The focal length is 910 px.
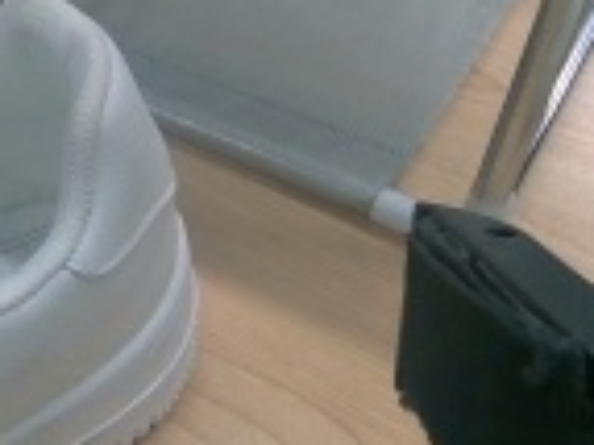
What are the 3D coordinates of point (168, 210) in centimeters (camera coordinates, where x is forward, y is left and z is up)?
(20.2, 2.9, 0.3)

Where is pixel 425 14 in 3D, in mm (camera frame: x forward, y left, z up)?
(355, -46, 78)

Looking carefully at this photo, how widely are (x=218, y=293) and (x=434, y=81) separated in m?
0.118

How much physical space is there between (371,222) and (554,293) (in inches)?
7.86

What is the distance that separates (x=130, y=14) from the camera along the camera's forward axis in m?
0.343

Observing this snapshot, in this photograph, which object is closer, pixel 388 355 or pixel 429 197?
pixel 388 355

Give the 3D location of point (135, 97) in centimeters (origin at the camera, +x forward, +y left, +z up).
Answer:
(18.7, 3.4, 2.6)

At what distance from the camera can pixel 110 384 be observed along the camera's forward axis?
202 mm

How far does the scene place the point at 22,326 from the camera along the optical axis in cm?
16.8

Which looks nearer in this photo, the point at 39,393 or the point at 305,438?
the point at 39,393

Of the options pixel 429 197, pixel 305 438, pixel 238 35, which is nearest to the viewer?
pixel 305 438

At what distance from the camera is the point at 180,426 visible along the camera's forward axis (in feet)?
0.768

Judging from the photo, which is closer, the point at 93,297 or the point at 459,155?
the point at 93,297

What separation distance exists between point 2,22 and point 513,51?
0.674 feet

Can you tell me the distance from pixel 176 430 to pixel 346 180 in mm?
97

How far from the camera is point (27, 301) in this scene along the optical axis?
167mm

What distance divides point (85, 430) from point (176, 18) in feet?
0.616

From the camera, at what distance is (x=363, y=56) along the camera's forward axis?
0.336 meters

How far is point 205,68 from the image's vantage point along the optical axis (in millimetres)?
325

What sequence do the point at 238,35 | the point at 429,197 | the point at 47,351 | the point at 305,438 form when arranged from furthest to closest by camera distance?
the point at 238,35
the point at 429,197
the point at 305,438
the point at 47,351

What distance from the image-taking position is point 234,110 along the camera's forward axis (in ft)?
1.025

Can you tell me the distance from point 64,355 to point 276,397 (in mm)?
77

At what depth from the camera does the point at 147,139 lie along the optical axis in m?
0.190
